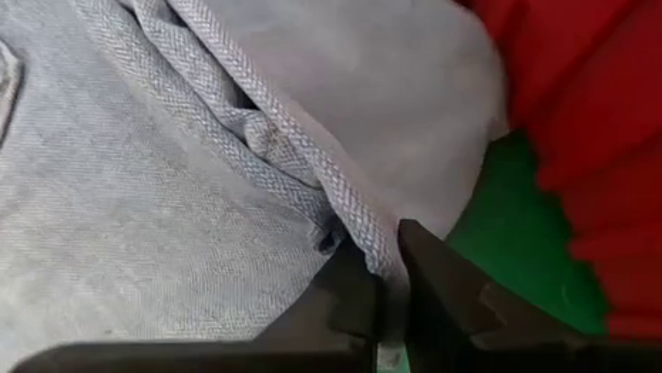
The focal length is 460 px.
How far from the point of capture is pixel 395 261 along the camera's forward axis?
8.7 cm

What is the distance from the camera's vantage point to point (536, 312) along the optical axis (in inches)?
2.56

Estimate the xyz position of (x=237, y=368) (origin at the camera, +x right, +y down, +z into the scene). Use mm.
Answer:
(-7, 13, 35)

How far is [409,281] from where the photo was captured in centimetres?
8.6

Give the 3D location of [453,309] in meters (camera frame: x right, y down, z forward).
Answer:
(0.017, 0.018, 0.066)

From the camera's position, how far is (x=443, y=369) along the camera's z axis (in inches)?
2.76

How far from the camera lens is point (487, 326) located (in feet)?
0.200

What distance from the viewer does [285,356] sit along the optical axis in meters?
0.035

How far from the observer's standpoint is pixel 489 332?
5.9 centimetres

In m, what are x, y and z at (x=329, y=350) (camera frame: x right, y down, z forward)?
(0.000, 0.013, 0.036)

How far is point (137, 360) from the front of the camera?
35 mm

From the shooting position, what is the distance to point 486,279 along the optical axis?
75 mm
